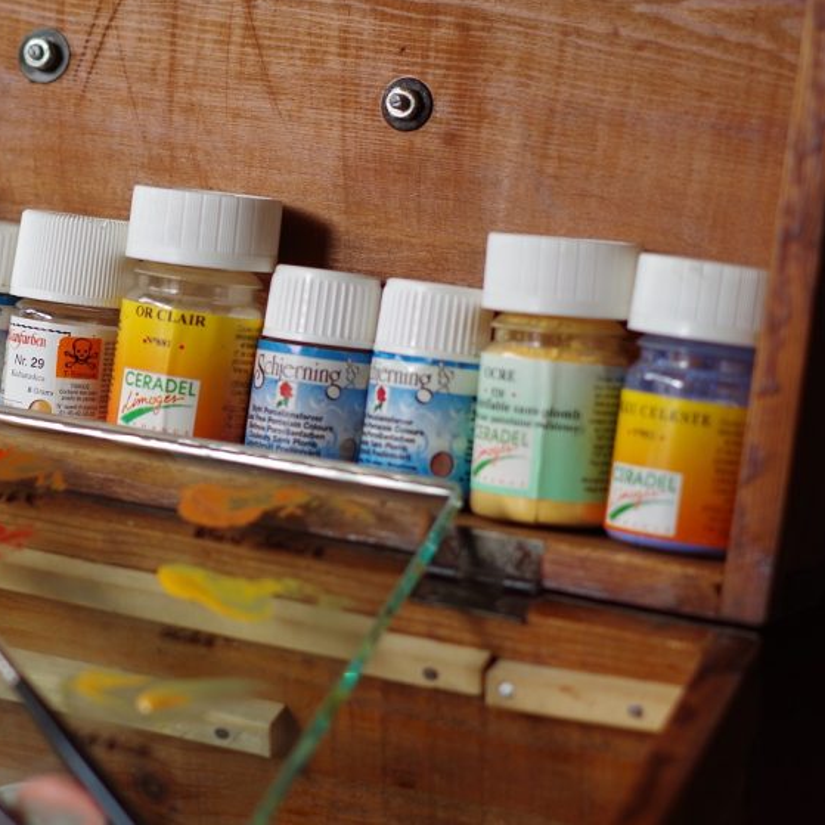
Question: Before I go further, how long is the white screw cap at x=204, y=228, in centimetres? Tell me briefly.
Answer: My estimate is 3.9 cm.

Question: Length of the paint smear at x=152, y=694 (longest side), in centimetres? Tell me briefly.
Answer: 4.3 cm end to end.

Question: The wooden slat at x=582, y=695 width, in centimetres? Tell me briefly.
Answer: 1.1 cm or so.

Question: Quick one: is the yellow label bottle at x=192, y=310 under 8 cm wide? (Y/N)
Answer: Y

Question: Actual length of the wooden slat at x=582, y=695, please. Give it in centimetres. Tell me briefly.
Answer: It's about 4.4 cm long.

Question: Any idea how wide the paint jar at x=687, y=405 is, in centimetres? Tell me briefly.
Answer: Around 2.9 cm, I'd say.

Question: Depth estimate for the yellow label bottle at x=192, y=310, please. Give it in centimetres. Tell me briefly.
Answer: Estimated at 59.5 cm.

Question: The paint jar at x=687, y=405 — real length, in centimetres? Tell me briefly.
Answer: I'd say 6.6 cm.

